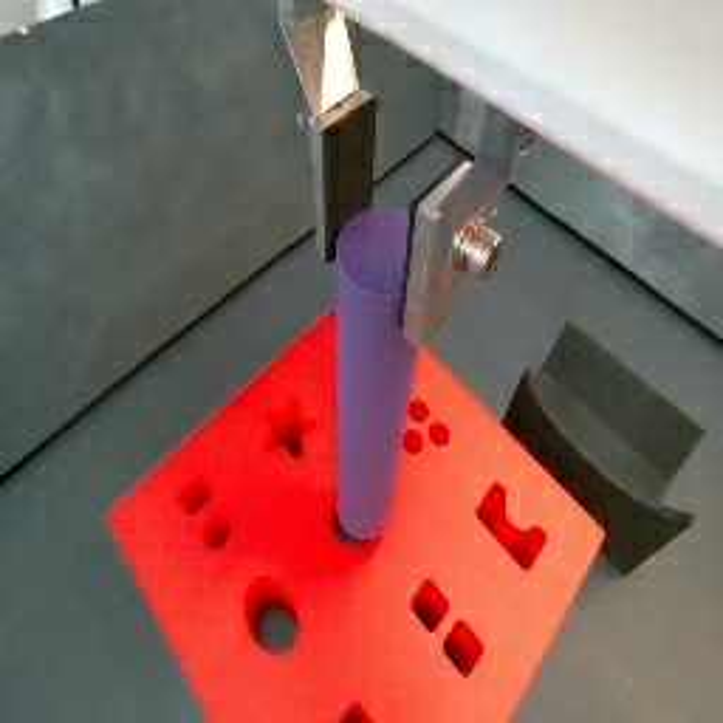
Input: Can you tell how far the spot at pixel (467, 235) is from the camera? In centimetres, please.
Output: 11.8 cm
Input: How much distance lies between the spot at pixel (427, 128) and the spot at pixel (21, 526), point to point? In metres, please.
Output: 0.505 m
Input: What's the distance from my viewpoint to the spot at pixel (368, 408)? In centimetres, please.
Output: 18.4 cm
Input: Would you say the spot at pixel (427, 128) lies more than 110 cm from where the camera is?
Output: no
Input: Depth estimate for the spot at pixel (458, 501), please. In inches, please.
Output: 11.5 in
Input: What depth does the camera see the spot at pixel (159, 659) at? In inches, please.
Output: 11.3 in
